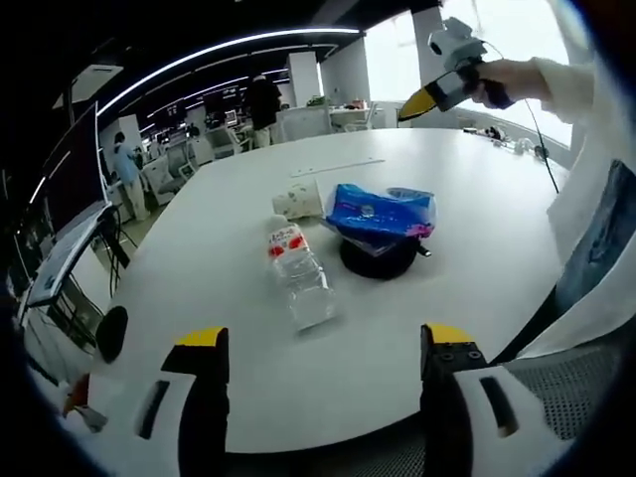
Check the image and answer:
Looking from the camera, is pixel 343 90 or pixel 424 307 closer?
pixel 424 307

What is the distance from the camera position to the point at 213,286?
266 millimetres

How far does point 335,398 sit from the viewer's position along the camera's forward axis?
0.14 m

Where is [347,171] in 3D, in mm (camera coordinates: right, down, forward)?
(61, -178, 554)

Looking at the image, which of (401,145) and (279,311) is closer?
(279,311)

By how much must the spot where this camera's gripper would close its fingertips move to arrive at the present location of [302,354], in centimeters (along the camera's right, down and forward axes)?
(-1.9, 6.4, 5.8)

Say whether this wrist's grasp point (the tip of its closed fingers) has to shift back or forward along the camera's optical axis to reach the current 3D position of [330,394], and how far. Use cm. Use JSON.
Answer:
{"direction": "forward", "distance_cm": 2.2}

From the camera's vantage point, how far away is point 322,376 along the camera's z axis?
0.530 ft

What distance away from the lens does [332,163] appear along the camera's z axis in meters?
0.63

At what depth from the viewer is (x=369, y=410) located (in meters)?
0.13

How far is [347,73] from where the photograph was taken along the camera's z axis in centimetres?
411.1

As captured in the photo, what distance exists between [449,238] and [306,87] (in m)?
6.04

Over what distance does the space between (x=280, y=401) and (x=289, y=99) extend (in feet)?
21.26

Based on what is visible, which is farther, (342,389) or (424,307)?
(424,307)

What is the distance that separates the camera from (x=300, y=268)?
0.21 metres

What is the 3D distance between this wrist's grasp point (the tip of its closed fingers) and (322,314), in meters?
0.09

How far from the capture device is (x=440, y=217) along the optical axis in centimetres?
33.6

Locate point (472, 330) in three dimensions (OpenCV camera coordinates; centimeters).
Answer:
(15.7, 10.0, 16.7)

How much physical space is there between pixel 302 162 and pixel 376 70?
13.699 ft

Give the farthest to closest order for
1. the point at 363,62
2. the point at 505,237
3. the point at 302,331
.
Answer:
the point at 363,62, the point at 505,237, the point at 302,331

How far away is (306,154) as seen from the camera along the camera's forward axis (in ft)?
2.49

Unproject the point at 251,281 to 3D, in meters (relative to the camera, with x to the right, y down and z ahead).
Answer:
(-0.099, 0.061, 0.268)

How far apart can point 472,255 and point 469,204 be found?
0.564ft

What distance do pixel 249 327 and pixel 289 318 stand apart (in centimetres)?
4.8

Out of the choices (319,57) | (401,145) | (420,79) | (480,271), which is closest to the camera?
(480,271)

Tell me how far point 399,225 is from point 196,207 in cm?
53.1

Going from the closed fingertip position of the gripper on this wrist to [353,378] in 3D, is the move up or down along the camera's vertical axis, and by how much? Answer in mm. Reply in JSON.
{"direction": "down", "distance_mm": 76}
